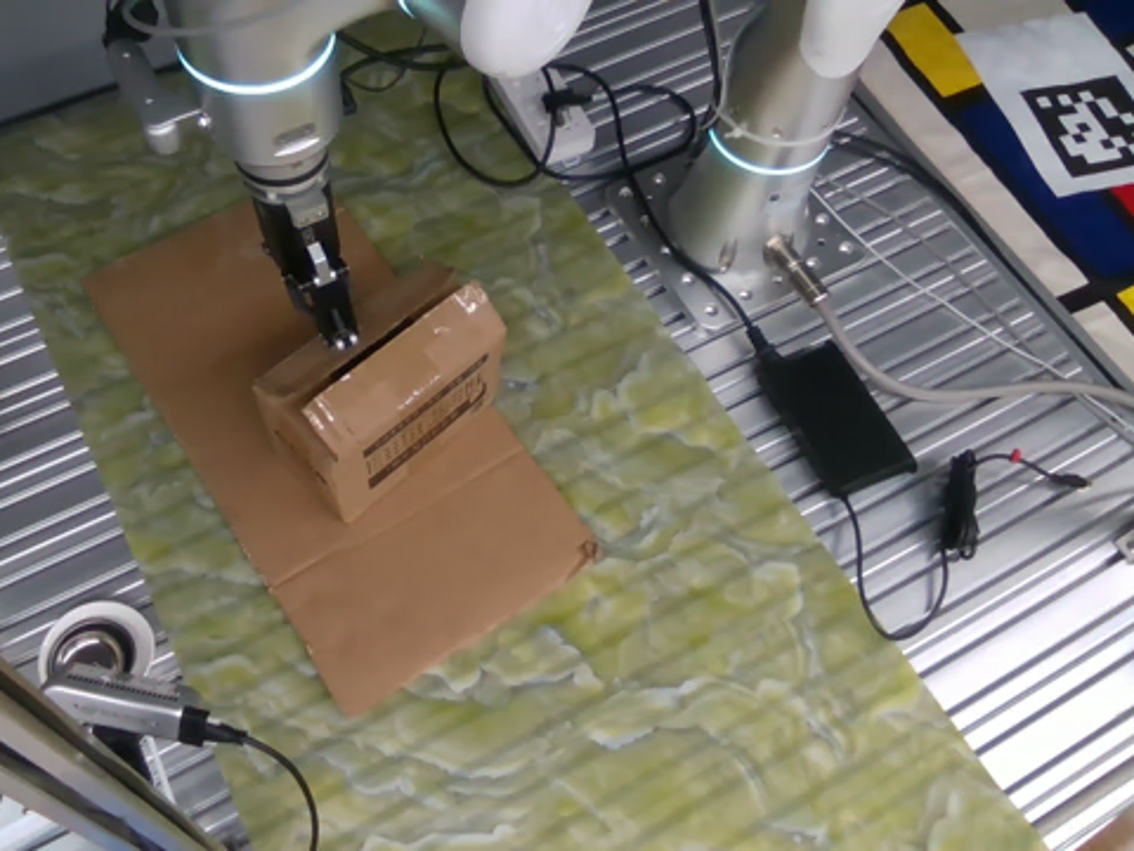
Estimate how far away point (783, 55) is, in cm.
95.6
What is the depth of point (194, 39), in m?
0.65
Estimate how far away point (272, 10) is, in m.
0.63
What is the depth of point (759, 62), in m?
0.98
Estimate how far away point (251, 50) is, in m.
0.65
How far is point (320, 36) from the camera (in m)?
0.67
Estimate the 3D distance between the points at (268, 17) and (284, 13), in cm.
1.0
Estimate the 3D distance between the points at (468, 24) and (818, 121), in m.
0.52
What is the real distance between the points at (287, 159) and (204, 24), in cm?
12.0
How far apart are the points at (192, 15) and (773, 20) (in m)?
0.54
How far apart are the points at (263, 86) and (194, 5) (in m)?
0.07
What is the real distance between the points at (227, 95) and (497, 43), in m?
0.19
